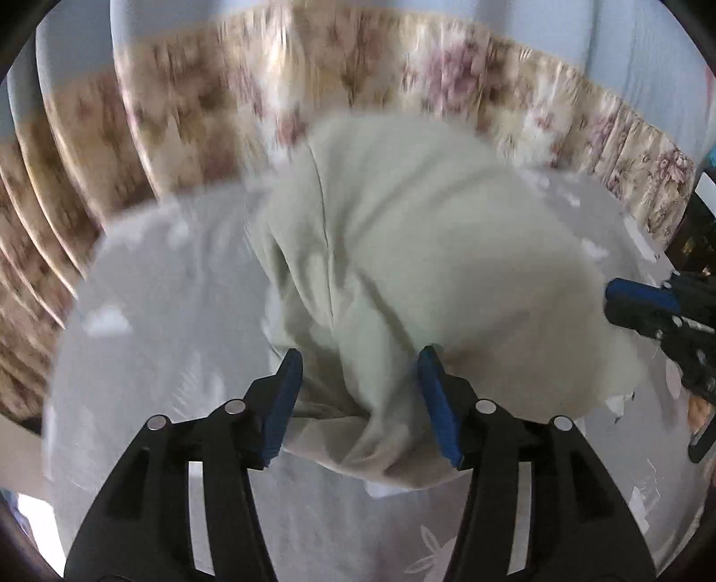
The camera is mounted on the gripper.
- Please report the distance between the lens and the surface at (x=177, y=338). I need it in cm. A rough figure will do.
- About 19cm.
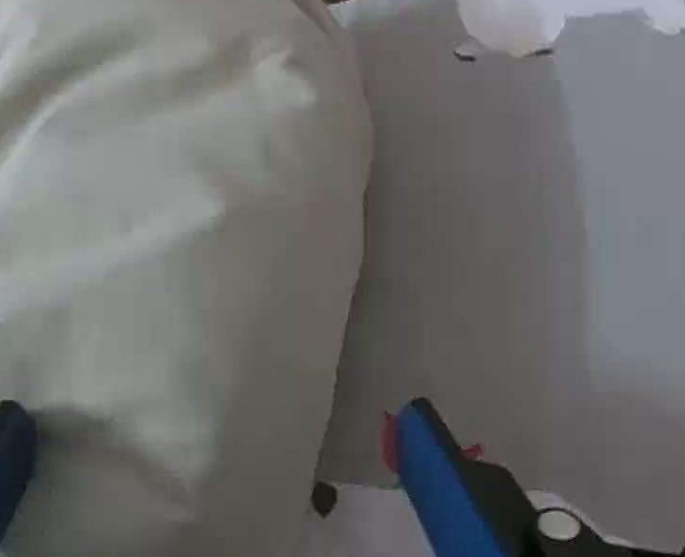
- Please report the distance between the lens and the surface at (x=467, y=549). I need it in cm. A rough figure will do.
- About 9cm.
